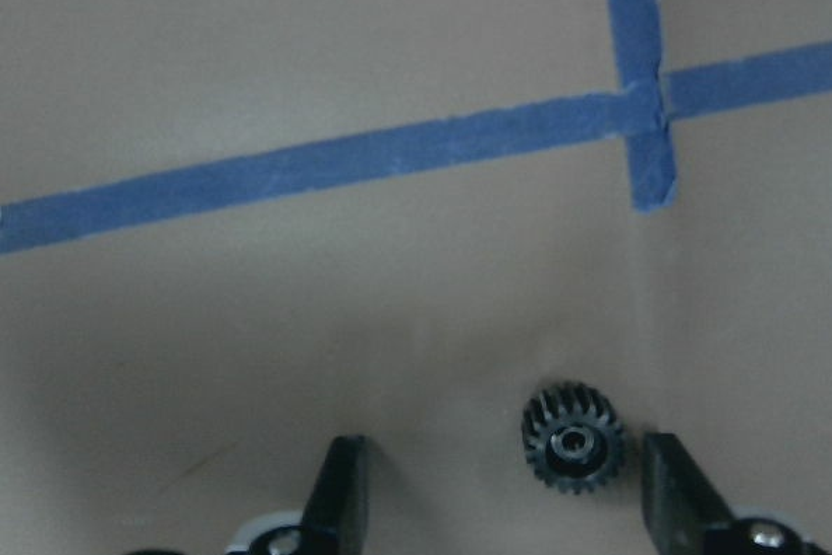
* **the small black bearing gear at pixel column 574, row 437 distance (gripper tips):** 2.6cm
